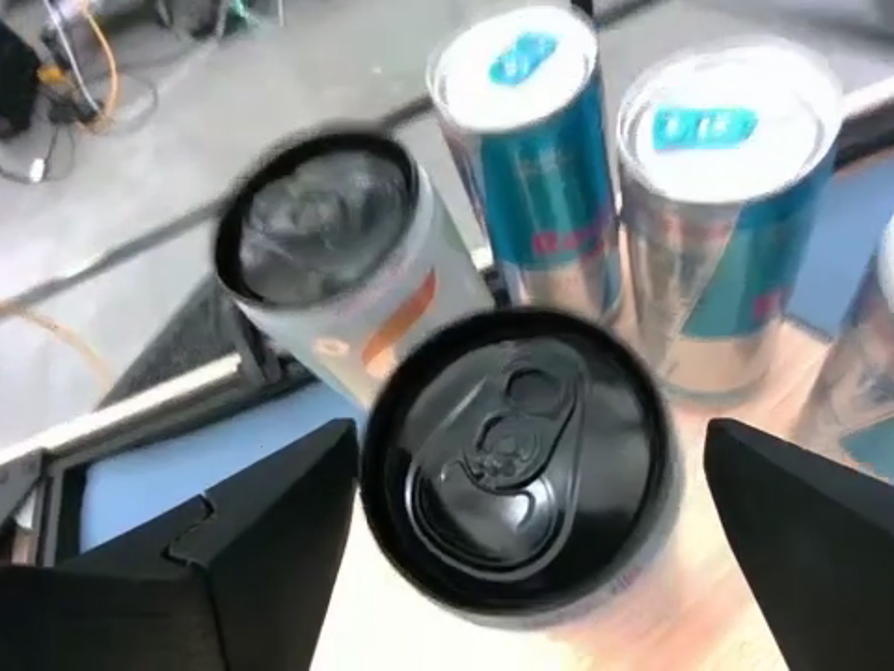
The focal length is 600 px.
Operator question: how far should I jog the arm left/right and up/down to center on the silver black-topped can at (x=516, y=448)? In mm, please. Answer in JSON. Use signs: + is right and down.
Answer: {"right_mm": -3, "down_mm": 1}
